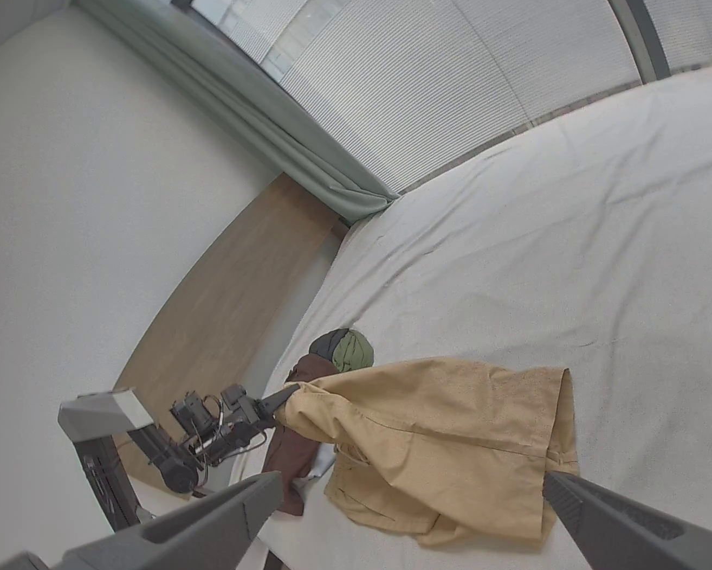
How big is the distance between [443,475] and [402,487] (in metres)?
0.057

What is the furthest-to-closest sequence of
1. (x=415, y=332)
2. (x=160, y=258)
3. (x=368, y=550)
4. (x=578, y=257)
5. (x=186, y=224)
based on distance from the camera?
(x=186, y=224)
(x=160, y=258)
(x=415, y=332)
(x=578, y=257)
(x=368, y=550)

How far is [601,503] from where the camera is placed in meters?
0.042

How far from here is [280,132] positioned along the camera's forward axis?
4.216ft

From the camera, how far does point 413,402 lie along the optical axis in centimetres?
39.4

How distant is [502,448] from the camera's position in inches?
10.20

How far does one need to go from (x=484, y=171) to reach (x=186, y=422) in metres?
1.089

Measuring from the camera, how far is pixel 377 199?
1.413 m

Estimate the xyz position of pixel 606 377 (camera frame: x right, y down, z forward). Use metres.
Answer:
(0.302, 0.103, 0.242)

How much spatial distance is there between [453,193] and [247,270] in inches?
34.70

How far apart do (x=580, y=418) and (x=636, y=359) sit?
10.5 centimetres

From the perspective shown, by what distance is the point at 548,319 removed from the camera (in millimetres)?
364

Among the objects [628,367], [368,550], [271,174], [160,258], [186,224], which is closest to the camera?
[628,367]

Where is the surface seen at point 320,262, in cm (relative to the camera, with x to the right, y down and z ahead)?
(-18.6, -11.7, 149.1)

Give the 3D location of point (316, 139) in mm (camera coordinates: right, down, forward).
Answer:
(-202, -683, 1286)

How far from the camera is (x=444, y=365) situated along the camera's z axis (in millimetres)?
389

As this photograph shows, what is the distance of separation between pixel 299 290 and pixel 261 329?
276 millimetres

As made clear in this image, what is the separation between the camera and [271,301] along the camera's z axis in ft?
4.015

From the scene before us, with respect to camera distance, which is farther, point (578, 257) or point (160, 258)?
point (160, 258)

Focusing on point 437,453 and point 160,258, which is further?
point 160,258

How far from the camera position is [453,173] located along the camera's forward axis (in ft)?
3.650

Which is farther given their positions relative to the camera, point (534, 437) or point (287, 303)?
point (287, 303)

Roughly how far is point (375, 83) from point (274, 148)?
553 mm
